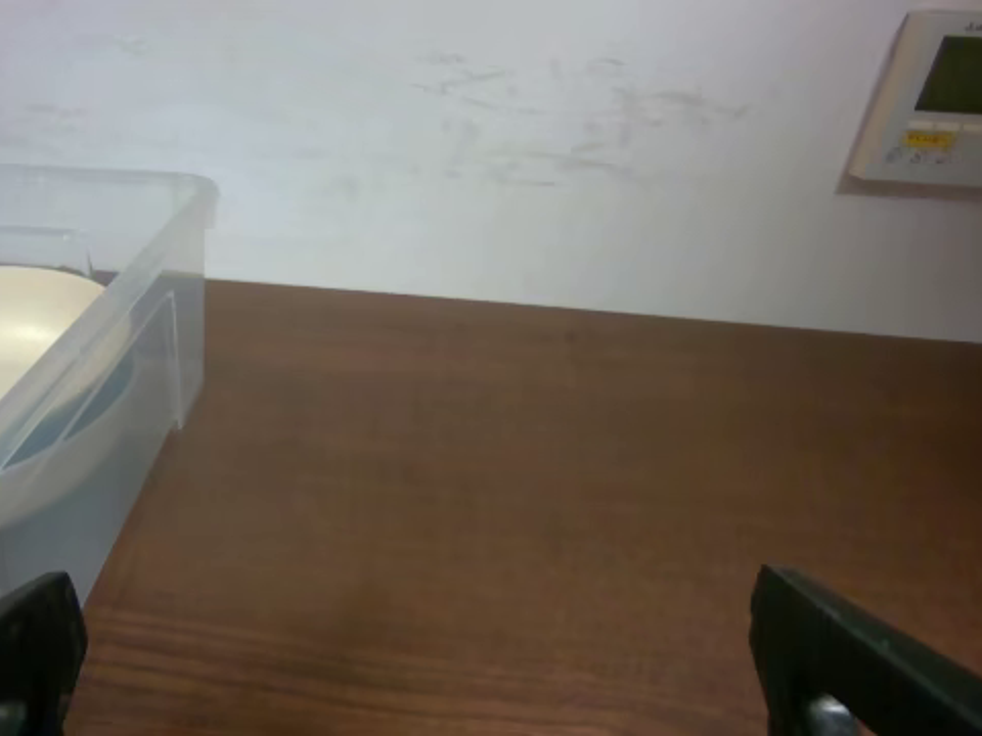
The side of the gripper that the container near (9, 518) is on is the left.
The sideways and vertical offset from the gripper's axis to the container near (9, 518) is 12.7 cm to the left and 6.2 cm down.
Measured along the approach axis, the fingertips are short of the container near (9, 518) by 10.0 cm.
